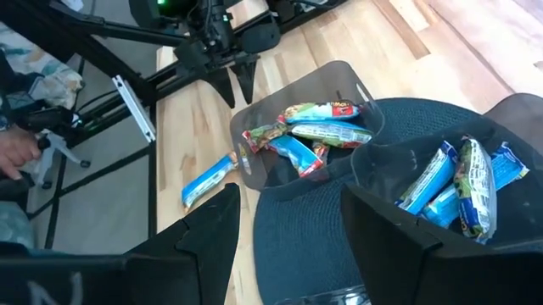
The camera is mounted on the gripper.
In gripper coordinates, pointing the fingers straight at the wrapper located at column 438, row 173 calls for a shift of 7.3 in to the right and 3.2 in down.
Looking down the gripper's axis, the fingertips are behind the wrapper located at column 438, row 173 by 7.8 in.
